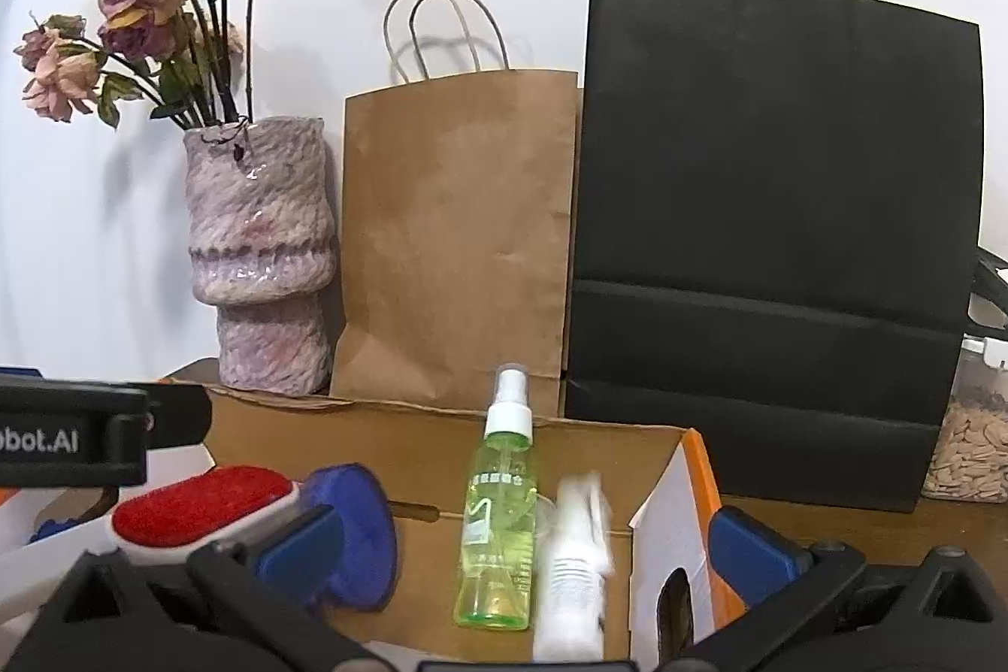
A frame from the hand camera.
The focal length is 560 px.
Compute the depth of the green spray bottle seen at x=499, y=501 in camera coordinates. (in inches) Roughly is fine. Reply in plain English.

9 in from the camera.

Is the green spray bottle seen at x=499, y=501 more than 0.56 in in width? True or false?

true

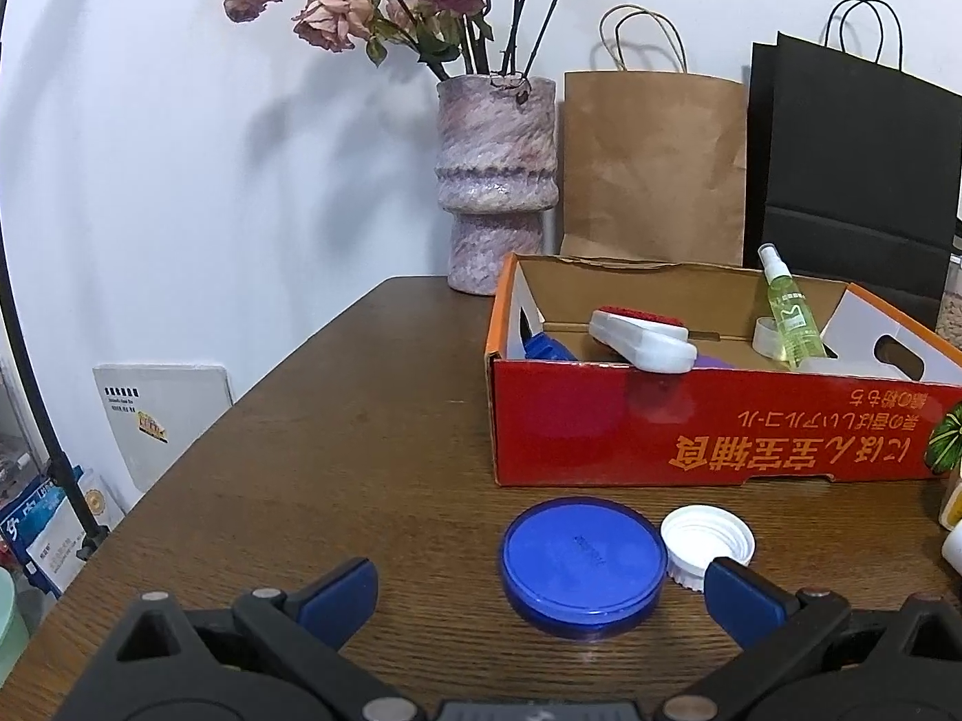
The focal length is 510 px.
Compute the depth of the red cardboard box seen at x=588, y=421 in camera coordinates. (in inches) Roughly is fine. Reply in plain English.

9 in from the camera.

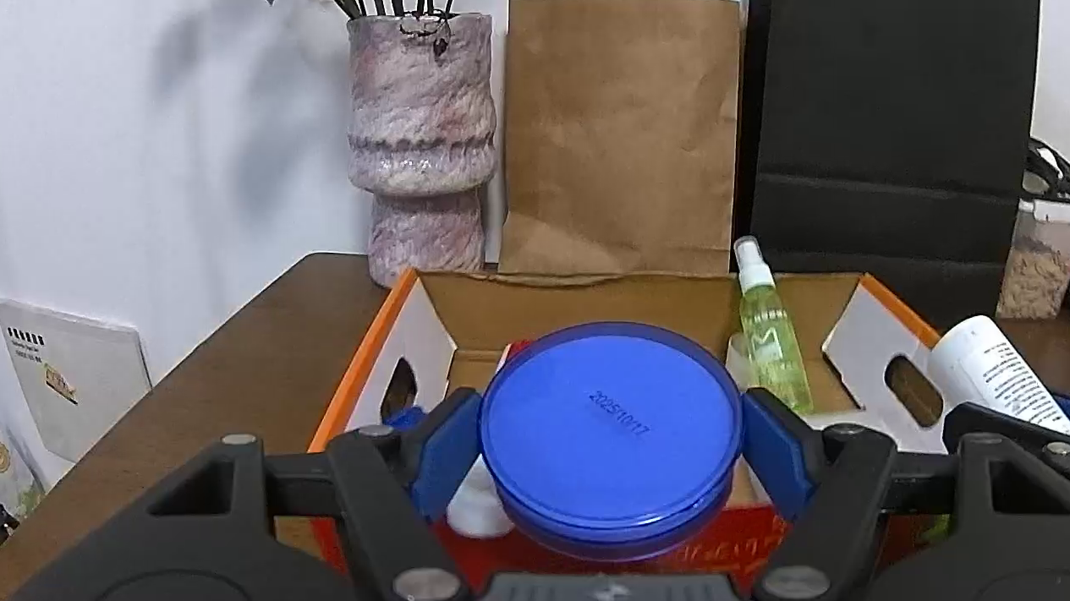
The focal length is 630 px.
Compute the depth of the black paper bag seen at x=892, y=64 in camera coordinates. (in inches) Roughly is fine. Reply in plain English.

18 in from the camera.

